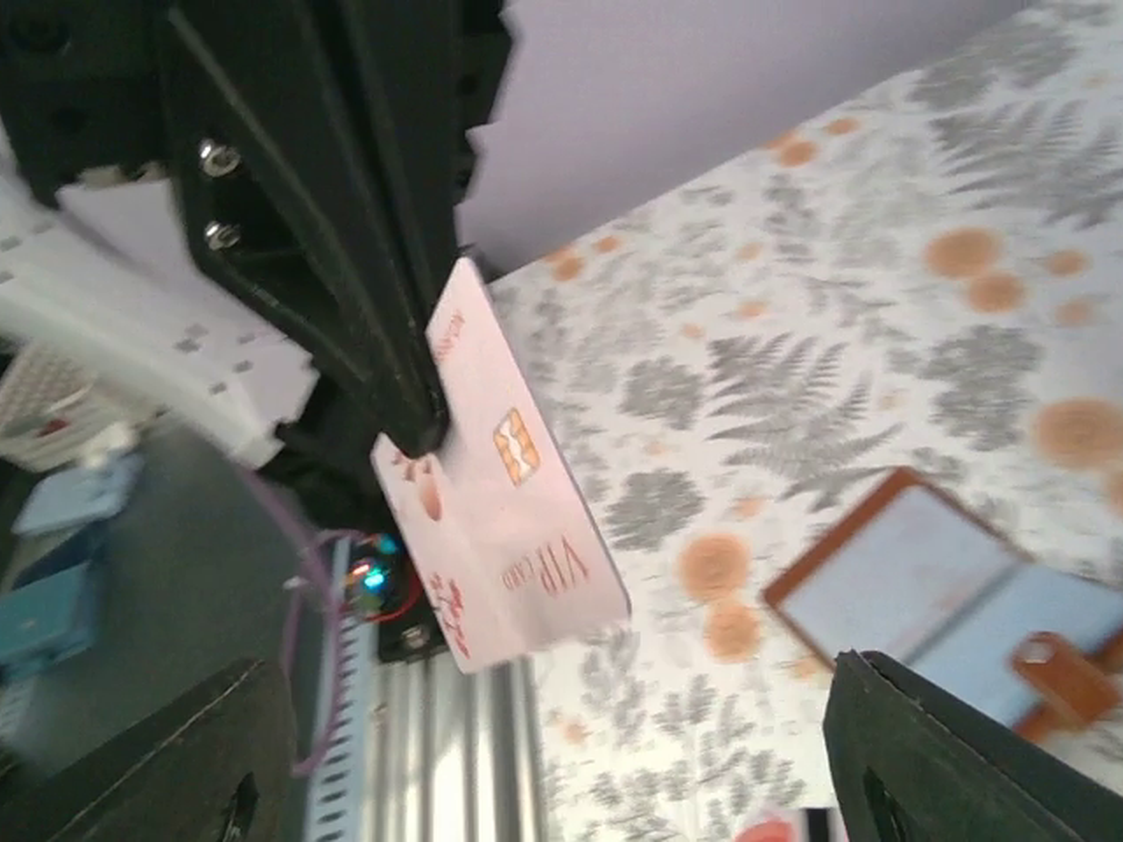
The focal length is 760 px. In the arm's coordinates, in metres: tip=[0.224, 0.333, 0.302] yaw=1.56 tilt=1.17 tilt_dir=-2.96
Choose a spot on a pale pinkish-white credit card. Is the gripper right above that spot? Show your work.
Pale pinkish-white credit card: at (500, 534)
Going straight down, the gripper lands: below the image
Offset right in the image ≈ -0.011 m
Offset up in the image ≈ 0.028 m
Image right, in the arm's axes = (cos(yaw), sin(yaw)) = (cos(1.56), sin(1.56)) = (0.011, 1.000)
Image up, in the arm's axes = (-sin(yaw), cos(yaw)) = (-1.000, 0.011)
Move = offset right × image right + offset up × image up = -0.011 × (0.011, 1.000) + 0.028 × (-1.000, 0.011) = (-0.028, -0.011) m
Goal = tip + move = (0.224, 0.333) + (-0.028, -0.011) = (0.196, 0.322) m
Distance to move = √((-0.028)² + (-0.011)²) = 0.030 m
Lined up (within 0.02 m)? 0.030 ≥ 0.02, so no
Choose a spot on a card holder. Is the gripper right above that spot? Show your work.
Card holder: at (1048, 692)
Going straight down, the gripper lands: below the image
Offset right in the image ≈ 0.079 m
Offset up in the image ≈ 0.065 m
Image right, in the arm's axes = (cos(yaw), sin(yaw)) = (cos(1.56), sin(1.56)) = (0.011, 1.000)
Image up, in the arm's axes = (-sin(yaw), cos(yaw)) = (-1.000, 0.011)
Move = offset right × image right + offset up × image up = 0.079 × (0.011, 1.000) + 0.065 × (-1.000, 0.011) = (-0.064, 0.080) m
Goal = tip + move = (0.224, 0.333) + (-0.064, 0.080) = (0.160, 0.413) m
Distance to move = √((-0.064)² + 0.080²) = 0.102 m
Lined up (within 0.02 m)? 0.102 ≥ 0.02, so no
